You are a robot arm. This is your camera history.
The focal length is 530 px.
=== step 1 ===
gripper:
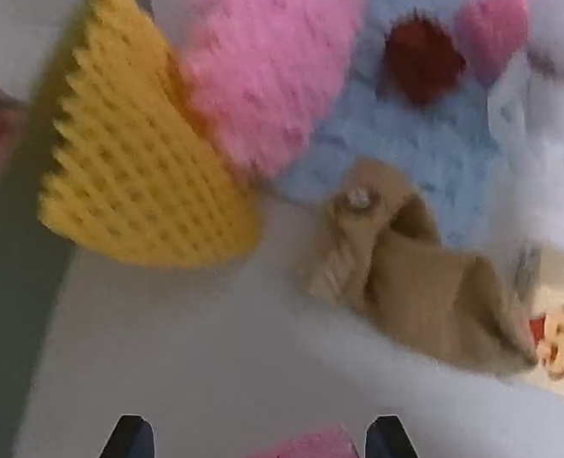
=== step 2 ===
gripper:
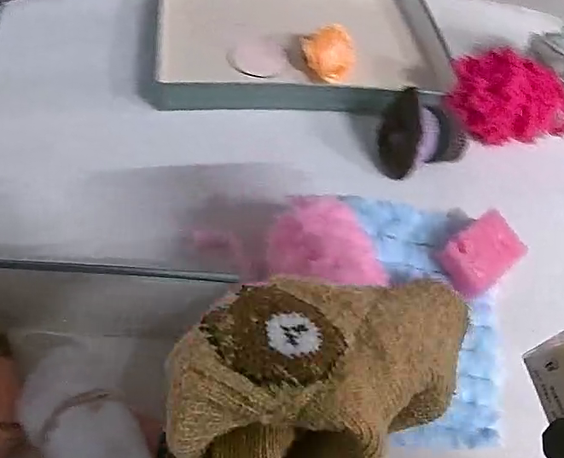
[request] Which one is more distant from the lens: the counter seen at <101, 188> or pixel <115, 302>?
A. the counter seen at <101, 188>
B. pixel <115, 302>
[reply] A. the counter seen at <101, 188>
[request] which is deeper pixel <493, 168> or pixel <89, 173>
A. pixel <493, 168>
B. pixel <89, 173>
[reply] A. pixel <493, 168>
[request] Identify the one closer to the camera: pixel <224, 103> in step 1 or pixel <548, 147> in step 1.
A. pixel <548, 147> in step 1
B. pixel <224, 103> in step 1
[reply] B. pixel <224, 103> in step 1
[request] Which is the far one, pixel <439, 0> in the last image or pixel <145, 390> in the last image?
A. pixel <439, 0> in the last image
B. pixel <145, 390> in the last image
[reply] A. pixel <439, 0> in the last image
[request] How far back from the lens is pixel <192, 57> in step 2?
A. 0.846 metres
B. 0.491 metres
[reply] B. 0.491 metres
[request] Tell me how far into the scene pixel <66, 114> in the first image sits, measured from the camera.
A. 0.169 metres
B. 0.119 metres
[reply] A. 0.169 metres
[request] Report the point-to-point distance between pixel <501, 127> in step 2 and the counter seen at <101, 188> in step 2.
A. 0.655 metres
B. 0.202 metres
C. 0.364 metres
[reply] C. 0.364 metres
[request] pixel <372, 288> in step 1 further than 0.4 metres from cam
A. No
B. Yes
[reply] A. No
